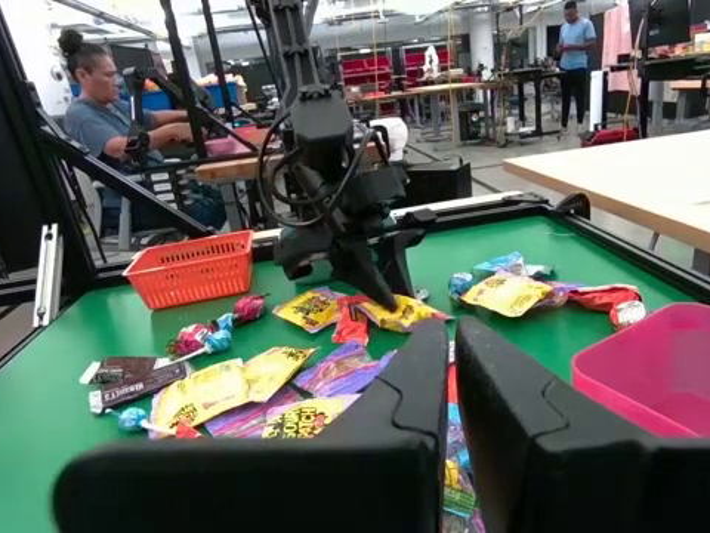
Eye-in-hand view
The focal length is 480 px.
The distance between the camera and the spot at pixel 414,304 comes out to 48.8cm.
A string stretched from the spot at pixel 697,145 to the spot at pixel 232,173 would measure 170.6cm.
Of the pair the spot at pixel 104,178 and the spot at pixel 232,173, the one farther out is the spot at pixel 232,173.
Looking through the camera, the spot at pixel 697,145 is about 102.2cm away.
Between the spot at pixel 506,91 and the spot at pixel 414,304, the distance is 450.9cm.
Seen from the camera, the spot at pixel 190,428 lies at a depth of 37.5cm.
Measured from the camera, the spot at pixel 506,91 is 443.1cm away.
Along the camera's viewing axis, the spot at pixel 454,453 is 27.9cm out.
